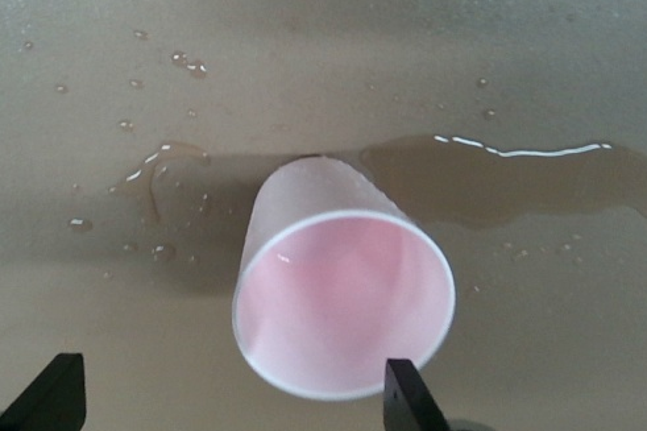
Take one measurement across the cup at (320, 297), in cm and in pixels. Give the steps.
Actual size ≈ 7.8 cm
Edge pixels: (253, 367), (402, 212)
Apparent size = √((402 - 253)² + (367 - 212)²) = 215 px
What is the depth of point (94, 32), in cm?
21.3
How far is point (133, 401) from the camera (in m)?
0.298
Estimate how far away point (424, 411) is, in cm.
11.9
